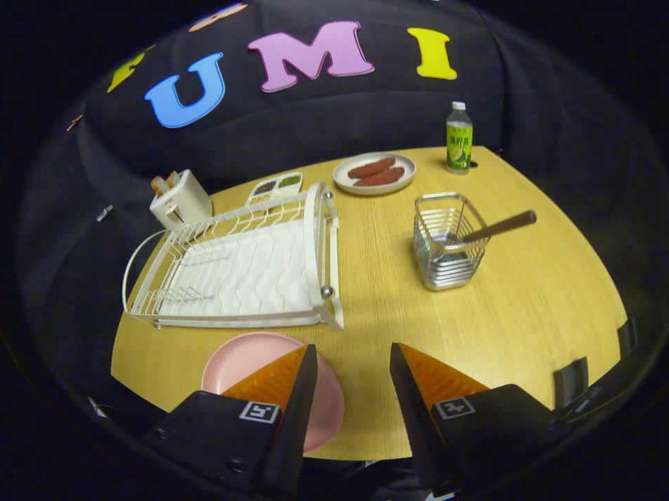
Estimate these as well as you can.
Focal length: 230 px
> Order the pink plate at <247, 358> and the green-labelled bottle at <458, 138> by distance to the camera: which is closest?
The pink plate.
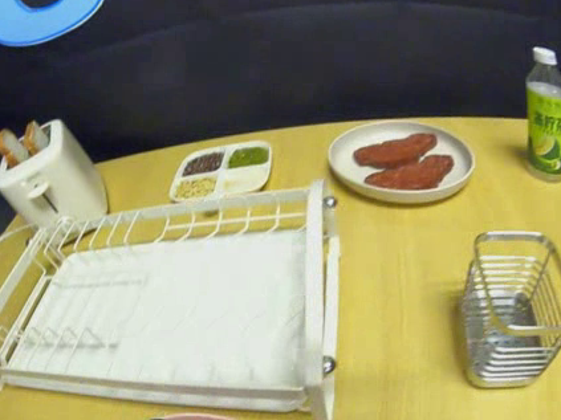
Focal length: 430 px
> Order the spot at pixel <158, 106> and the divided white condiment dish at <223, 170> by distance to the camera: which is closest?
The divided white condiment dish at <223, 170>.
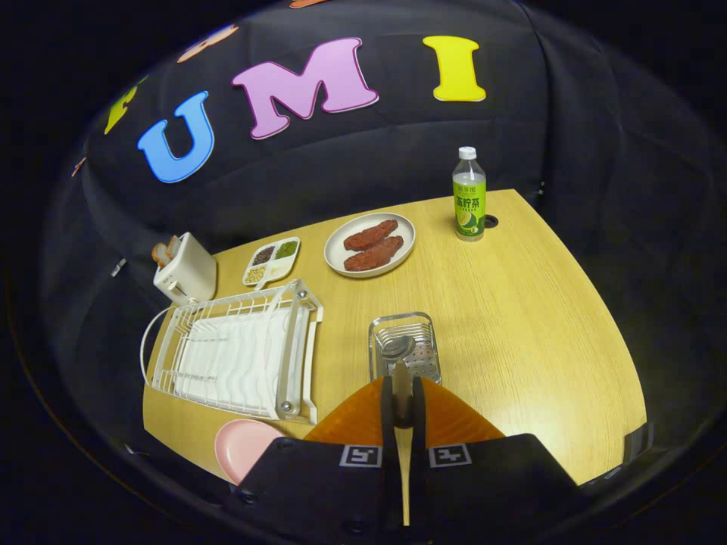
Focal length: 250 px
> Order the table at <520, 319> and the small tray at <273, 261> by distance to the camera: which is closest?
The table.
